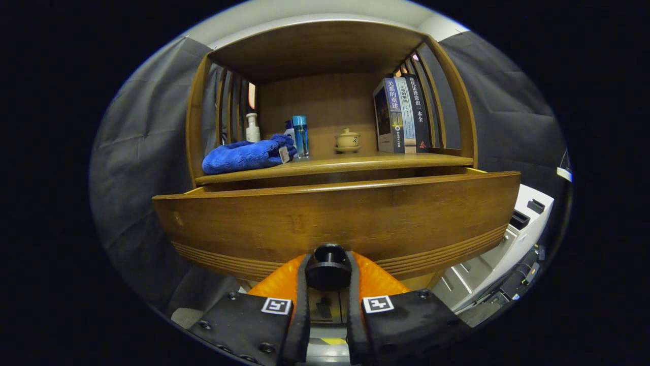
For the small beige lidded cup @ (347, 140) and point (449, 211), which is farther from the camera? the small beige lidded cup @ (347, 140)
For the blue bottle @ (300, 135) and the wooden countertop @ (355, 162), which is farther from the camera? the blue bottle
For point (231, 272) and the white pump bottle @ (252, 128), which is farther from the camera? the white pump bottle @ (252, 128)
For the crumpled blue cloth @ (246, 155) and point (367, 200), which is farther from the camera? the crumpled blue cloth @ (246, 155)
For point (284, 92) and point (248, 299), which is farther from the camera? point (284, 92)
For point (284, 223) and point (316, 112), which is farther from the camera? point (316, 112)
